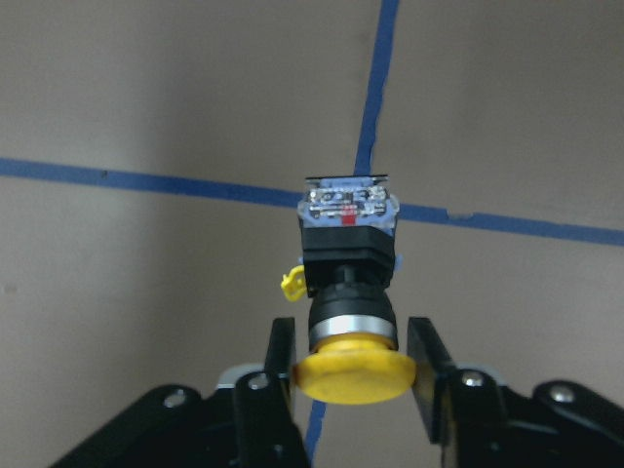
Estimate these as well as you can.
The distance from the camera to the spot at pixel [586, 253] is twenty-seven centimetres.
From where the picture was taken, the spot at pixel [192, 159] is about twenty-four centimetres away.
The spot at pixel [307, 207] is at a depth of sixteen centimetres.
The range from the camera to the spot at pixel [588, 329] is twenty-eight centimetres.
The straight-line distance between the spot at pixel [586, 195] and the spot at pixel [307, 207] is nineteen centimetres.
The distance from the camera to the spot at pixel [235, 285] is twenty-six centimetres.
